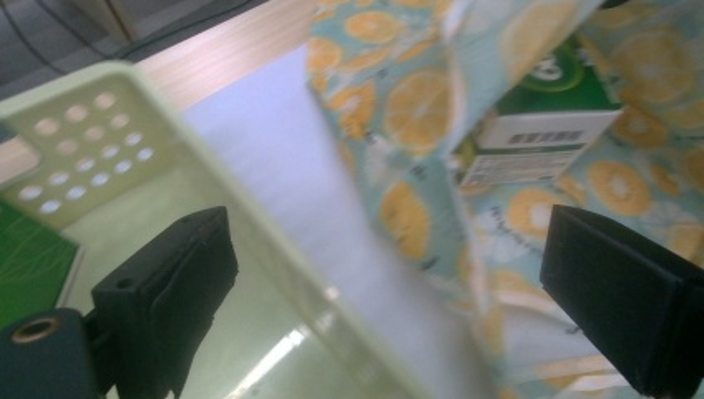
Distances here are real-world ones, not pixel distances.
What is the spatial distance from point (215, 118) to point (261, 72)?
2.48 inches

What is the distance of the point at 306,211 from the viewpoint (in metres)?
0.25

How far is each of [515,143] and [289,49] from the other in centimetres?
24.3

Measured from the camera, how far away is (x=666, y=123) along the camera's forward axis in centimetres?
25.7

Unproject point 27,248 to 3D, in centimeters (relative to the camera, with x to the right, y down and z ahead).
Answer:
(-16.6, 2.6, 18.3)

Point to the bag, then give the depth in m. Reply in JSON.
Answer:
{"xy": [415, 100], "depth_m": 0.273}

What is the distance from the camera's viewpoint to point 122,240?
0.23m

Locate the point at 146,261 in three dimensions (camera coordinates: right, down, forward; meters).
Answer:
(-0.037, 0.012, 0.065)

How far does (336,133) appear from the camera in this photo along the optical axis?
0.919 feet

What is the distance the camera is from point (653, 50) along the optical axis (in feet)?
0.72

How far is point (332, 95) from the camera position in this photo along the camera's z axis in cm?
29.6

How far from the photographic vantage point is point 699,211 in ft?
0.84

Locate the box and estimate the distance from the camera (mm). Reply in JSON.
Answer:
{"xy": [538, 132], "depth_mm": 210}

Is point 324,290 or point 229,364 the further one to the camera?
point 229,364

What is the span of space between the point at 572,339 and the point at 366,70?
24.5 cm

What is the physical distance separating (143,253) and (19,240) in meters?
0.17

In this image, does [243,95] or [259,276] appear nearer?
[259,276]

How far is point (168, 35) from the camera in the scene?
4.233ft
